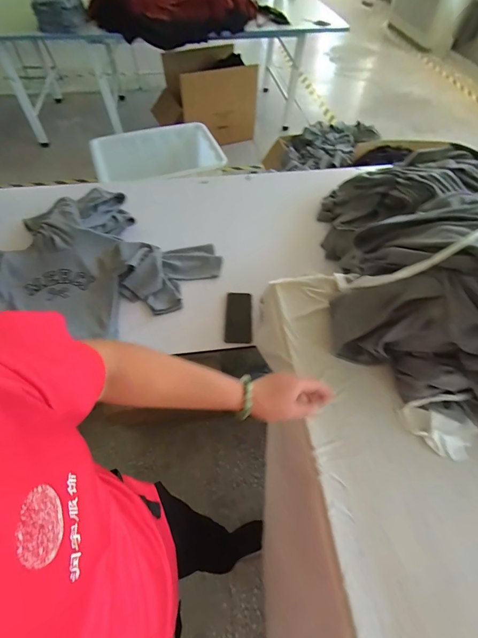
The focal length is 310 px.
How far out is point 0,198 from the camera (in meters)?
1.22

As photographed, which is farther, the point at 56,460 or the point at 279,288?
the point at 279,288

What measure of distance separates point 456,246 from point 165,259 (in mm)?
736

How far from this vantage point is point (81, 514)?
0.26 metres

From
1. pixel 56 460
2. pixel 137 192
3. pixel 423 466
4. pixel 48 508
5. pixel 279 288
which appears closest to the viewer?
pixel 48 508

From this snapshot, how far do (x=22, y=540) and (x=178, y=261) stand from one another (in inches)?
32.62

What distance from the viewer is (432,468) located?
0.57 metres

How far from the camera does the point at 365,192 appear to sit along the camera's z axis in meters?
1.01

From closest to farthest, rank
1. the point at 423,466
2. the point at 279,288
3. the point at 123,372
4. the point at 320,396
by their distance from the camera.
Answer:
1. the point at 123,372
2. the point at 320,396
3. the point at 423,466
4. the point at 279,288

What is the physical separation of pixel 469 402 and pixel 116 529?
25.35 inches

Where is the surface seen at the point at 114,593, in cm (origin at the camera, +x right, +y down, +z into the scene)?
(-11.3, 25.0, 28.1)

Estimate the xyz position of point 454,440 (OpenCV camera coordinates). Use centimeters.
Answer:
(41.0, 23.0, 58.6)

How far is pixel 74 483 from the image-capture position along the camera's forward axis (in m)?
0.27

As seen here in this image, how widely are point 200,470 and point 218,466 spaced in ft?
0.24

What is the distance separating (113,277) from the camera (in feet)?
2.84

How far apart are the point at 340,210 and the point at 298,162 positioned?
3.489 ft

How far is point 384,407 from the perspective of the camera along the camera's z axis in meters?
0.63

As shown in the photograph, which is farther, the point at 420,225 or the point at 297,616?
the point at 420,225

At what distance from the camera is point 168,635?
370 mm

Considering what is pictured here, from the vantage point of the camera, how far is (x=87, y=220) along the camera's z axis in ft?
3.28

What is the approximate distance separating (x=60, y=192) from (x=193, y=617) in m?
1.61

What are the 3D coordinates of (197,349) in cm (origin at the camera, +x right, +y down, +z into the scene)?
(-10.9, 8.1, 80.8)

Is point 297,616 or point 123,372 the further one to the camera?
point 297,616
